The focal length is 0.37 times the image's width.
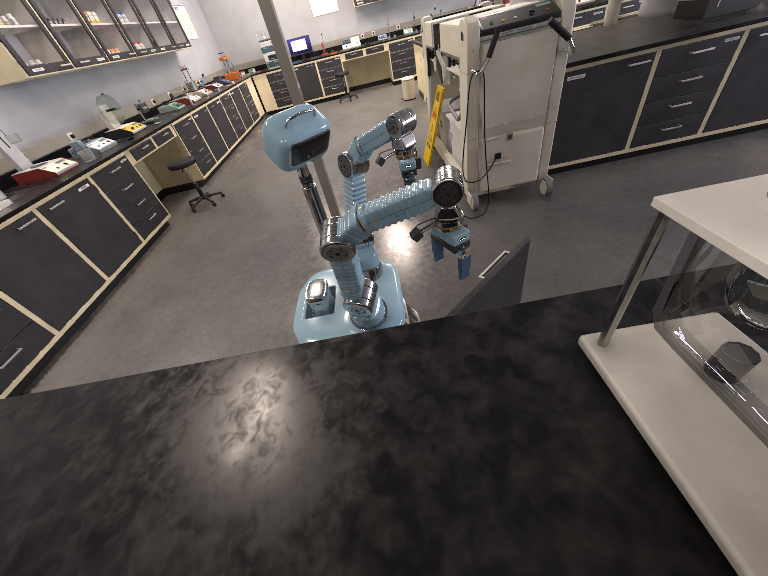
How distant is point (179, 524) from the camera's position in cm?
47.9

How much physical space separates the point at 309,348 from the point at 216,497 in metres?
0.302

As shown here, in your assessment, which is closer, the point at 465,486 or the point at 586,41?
the point at 465,486

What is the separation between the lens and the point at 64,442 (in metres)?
0.632

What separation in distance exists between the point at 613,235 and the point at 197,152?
5112 millimetres

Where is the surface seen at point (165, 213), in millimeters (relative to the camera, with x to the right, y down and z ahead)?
(-2545, -868, 3539)

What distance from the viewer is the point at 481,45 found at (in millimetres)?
1947

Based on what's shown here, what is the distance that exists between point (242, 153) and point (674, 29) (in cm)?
575.8

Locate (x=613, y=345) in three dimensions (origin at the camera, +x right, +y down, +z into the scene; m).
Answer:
(0.394, 0.099, 0.522)

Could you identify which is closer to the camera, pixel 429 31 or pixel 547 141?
pixel 547 141

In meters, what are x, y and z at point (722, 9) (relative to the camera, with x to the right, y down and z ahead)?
(2.618, -2.154, 2.350)

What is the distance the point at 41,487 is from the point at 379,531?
0.652m

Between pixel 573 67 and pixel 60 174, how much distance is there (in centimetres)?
424.6

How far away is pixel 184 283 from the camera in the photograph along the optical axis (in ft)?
8.733

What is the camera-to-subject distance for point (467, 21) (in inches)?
74.55

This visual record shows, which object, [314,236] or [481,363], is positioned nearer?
[481,363]

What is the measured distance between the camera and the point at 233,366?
696 millimetres

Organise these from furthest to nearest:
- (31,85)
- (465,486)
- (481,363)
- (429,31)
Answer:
(31,85), (429,31), (481,363), (465,486)

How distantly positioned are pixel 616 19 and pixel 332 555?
14.773 ft

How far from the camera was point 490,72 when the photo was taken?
6.656 feet

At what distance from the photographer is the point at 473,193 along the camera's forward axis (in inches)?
100.39

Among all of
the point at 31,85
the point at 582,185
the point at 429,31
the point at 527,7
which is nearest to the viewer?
the point at 527,7

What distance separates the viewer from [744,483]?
1.194 ft
